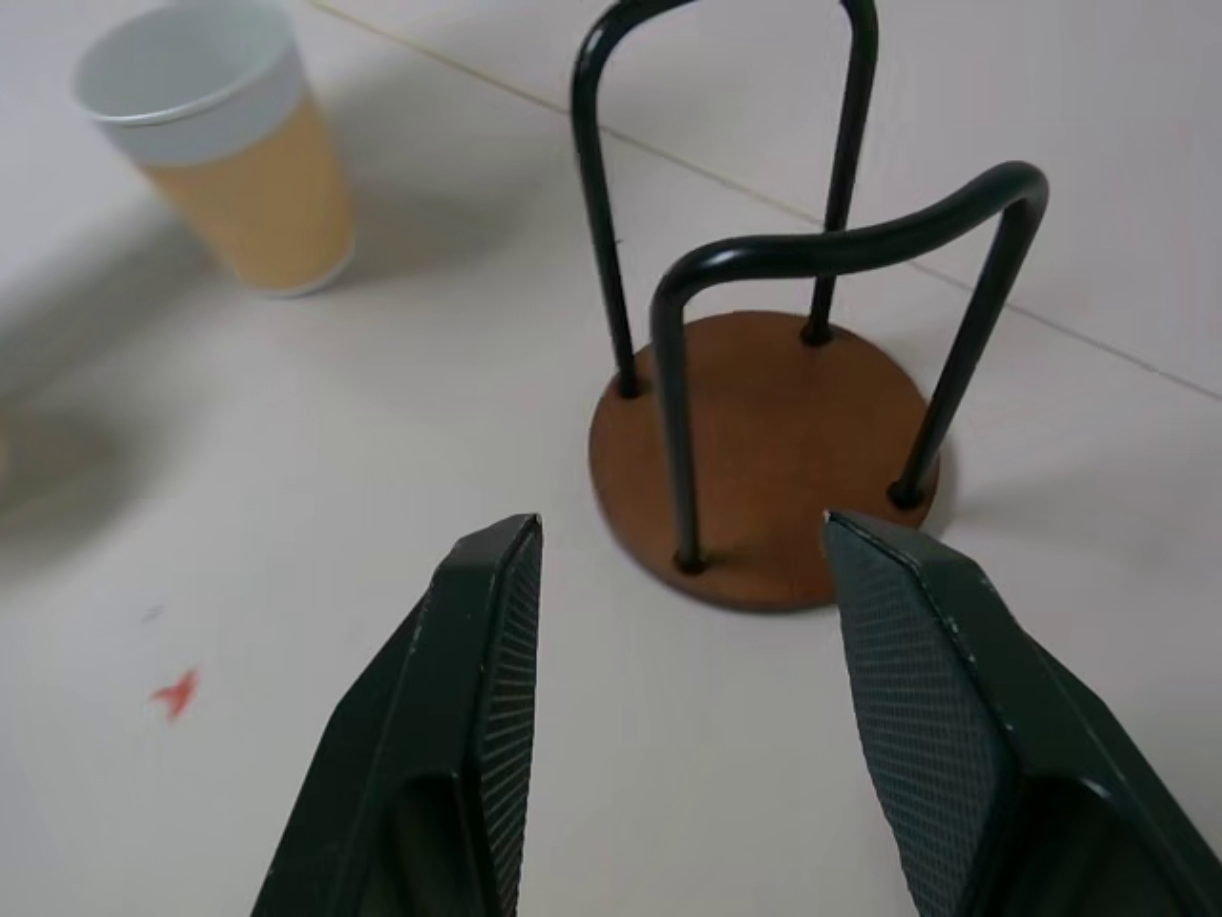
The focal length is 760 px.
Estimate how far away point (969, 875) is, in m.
0.065
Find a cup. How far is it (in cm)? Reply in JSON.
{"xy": [270, 161], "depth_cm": 24.9}
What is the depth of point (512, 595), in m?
0.078
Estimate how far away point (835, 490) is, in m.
0.223
